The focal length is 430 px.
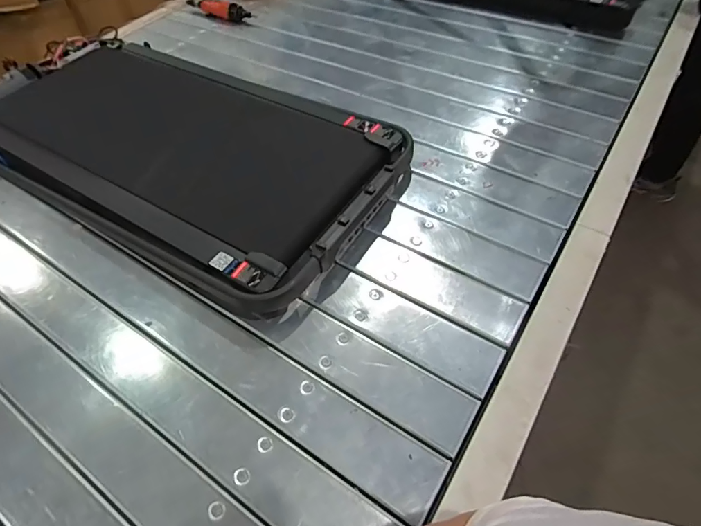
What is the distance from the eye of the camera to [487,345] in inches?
27.87

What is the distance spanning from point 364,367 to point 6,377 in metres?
0.60

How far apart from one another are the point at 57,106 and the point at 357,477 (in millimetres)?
1198

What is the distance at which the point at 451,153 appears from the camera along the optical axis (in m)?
1.01

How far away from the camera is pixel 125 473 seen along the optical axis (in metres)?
0.59

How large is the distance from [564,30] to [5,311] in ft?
5.68

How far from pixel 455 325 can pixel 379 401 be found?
19.0 centimetres

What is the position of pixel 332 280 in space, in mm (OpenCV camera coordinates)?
(-34, 33, 792)

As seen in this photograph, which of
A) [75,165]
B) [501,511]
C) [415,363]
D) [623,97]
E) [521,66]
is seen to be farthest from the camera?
[521,66]

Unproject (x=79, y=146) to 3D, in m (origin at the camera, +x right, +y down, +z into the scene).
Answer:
(-0.696, -0.299, 1.085)

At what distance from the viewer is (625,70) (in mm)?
1252

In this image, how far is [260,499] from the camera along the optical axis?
1.861 feet

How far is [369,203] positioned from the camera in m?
0.81

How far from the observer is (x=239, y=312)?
73.0cm

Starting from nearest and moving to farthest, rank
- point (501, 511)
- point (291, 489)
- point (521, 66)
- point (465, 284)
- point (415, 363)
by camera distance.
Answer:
point (501, 511)
point (291, 489)
point (415, 363)
point (465, 284)
point (521, 66)

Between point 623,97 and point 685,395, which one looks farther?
point 685,395

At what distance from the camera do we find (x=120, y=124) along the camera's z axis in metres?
1.13

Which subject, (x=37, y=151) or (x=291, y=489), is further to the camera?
(x=37, y=151)

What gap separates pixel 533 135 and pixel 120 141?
41.81 inches

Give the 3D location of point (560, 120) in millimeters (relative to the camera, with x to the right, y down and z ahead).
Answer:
(555, -375, 1164)

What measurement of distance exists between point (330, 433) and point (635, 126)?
39.95 inches

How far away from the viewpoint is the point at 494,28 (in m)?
1.45
